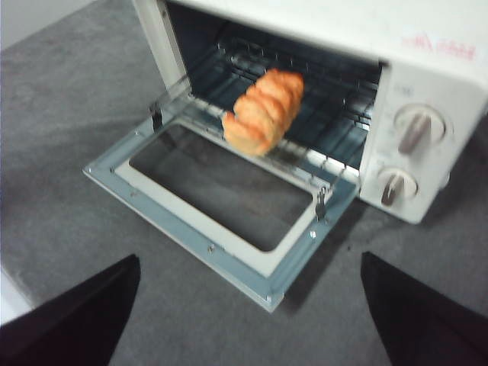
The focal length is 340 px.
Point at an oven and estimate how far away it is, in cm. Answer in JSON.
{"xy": [427, 77], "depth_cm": 23.2}
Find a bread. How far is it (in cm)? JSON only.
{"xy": [264, 111], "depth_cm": 33.9}
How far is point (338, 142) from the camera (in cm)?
43.1
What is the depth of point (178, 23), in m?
0.417
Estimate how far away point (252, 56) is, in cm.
52.5
